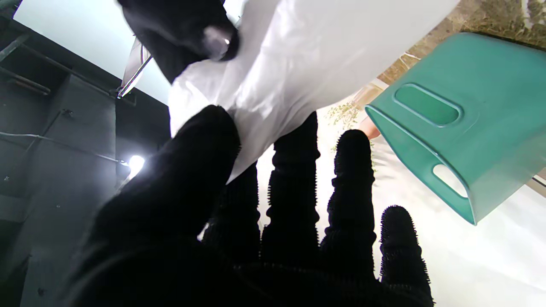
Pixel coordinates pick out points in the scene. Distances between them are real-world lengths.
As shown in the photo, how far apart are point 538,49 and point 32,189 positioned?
10.636 feet

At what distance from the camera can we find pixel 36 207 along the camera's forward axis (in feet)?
6.833

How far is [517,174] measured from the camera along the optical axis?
29.1cm

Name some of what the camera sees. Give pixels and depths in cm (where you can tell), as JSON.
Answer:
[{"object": "green container", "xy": [469, 128], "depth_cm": 22.2}, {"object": "white gloves", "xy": [299, 56]}]

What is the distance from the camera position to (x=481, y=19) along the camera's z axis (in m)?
0.251

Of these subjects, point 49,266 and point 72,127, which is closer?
point 49,266

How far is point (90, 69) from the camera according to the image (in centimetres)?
343.8

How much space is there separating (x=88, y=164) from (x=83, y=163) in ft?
0.157

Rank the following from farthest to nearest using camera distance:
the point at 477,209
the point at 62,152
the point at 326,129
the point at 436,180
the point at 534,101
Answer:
the point at 62,152, the point at 326,129, the point at 436,180, the point at 477,209, the point at 534,101

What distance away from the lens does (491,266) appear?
44.8 cm

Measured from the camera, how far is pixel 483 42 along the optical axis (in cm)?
25.1

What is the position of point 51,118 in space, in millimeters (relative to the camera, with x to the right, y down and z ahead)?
(-2721, -465, 2776)

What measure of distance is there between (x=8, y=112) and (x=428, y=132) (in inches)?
152.76

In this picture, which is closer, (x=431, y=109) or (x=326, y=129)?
(x=431, y=109)

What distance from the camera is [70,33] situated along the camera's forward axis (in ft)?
10.074

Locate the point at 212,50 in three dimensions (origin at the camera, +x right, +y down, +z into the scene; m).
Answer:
(-0.032, -0.053, 0.116)

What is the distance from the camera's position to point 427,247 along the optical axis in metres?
0.524

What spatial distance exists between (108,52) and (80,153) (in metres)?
1.595
